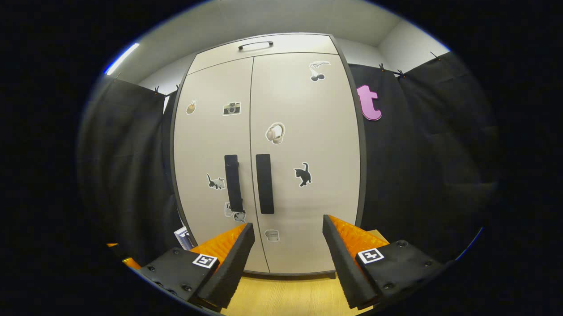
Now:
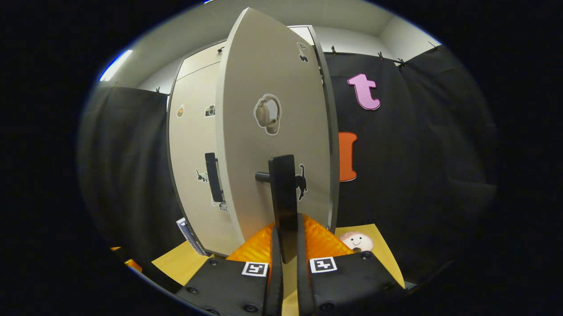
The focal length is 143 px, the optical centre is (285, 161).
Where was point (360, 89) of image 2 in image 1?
[363, 100]
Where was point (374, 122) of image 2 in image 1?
[376, 132]
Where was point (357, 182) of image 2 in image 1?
hidden
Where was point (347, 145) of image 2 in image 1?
hidden
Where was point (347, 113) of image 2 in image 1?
hidden
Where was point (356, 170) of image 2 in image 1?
hidden
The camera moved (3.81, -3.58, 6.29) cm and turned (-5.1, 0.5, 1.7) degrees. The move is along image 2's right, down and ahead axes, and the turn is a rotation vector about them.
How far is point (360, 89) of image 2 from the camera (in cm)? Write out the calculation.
Same point in image 1: (363, 100)
Lens distortion: too large to triangulate
Depth ≈ 51.3 cm
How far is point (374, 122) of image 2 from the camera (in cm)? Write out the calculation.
Same point in image 1: (376, 132)
Lens distortion: too large to triangulate
Depth ≈ 52.9 cm
